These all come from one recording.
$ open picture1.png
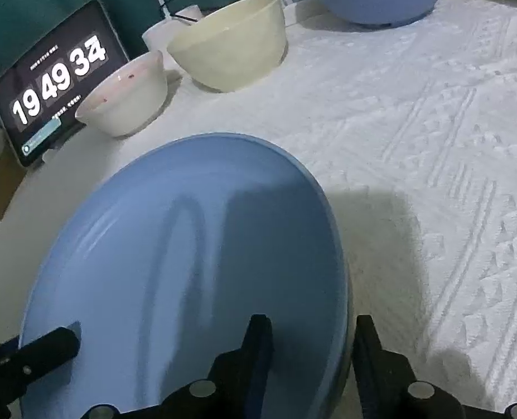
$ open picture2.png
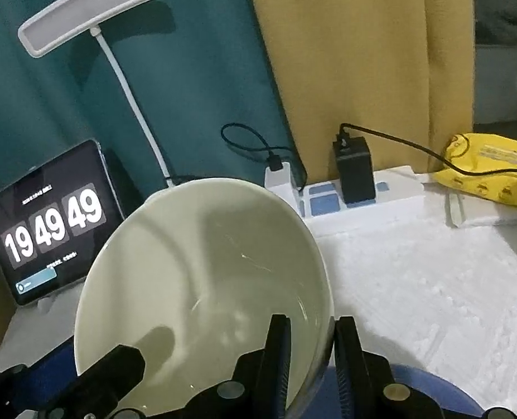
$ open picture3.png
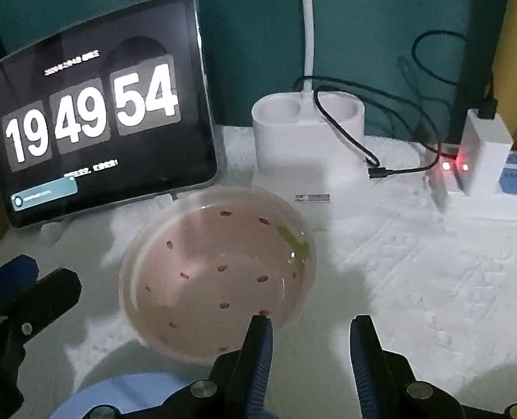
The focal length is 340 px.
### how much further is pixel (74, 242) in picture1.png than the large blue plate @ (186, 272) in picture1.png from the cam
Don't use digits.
Three centimetres.

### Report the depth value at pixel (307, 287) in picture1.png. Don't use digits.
Thirteen centimetres.

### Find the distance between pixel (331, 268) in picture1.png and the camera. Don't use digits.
Twelve centimetres.

